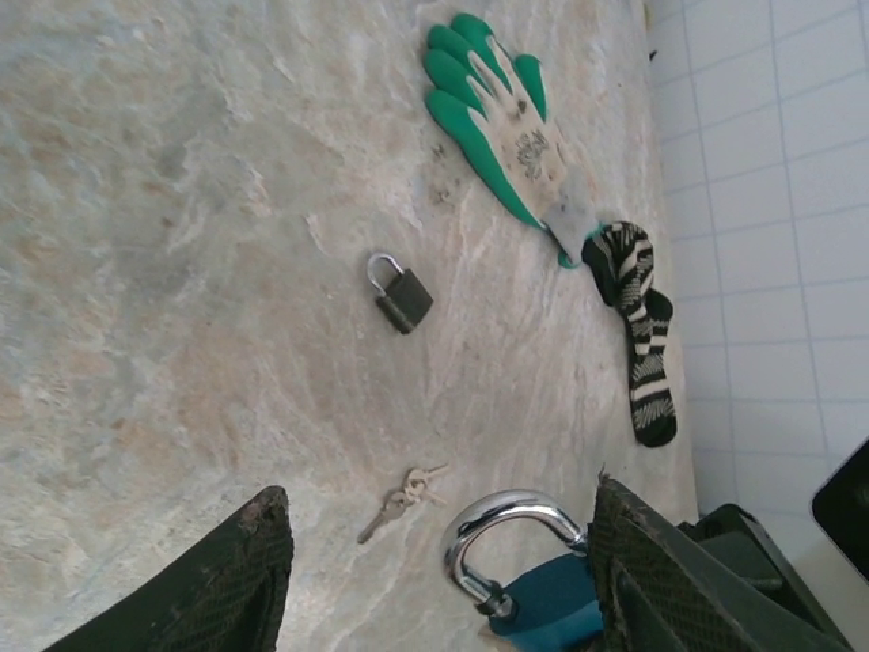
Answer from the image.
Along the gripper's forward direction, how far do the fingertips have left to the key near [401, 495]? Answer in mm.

172 mm

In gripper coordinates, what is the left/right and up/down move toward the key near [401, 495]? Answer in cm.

left 2.2 cm, then down 16.7 cm

